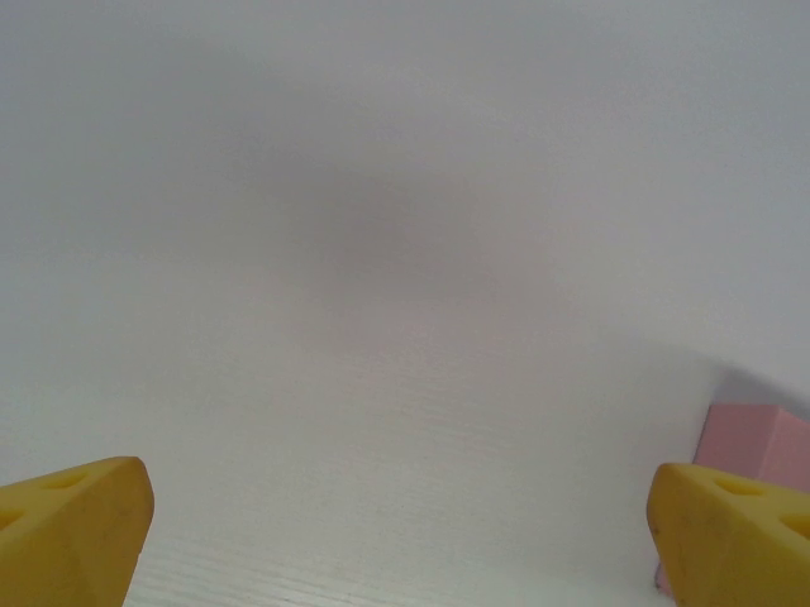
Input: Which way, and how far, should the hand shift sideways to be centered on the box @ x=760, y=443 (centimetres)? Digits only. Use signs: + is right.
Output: 16.9
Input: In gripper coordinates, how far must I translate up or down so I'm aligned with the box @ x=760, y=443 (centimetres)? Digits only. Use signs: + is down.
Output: 9.3
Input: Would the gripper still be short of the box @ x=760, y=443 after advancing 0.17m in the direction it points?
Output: Nope.
